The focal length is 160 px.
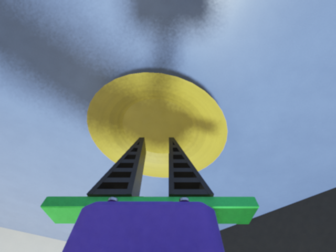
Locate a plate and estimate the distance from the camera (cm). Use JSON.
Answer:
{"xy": [157, 120], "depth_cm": 17.3}

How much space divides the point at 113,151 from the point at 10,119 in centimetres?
13.8

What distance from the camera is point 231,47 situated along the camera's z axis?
124 millimetres

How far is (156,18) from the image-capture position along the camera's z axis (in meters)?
0.12

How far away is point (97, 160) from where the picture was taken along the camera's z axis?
0.24 meters

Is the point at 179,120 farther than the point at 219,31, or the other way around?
the point at 179,120

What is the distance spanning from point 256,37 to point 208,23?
0.123 ft

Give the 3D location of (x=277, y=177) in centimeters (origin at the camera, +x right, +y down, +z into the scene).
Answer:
(16.0, 7.5, 22.6)

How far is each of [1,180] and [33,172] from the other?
10.0cm

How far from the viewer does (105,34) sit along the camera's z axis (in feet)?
0.41

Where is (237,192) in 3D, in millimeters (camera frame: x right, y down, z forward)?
(117, 111, 262)

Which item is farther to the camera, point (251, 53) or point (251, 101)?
point (251, 101)

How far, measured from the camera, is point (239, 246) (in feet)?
1.06

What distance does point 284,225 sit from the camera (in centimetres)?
26.7

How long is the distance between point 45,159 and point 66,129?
0.315ft

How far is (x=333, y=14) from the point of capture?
0.10 m

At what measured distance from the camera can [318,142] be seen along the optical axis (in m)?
0.18
